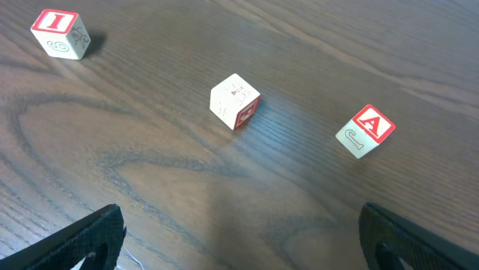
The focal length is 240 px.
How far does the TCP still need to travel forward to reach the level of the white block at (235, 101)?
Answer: About 0.118 meters, forward only.
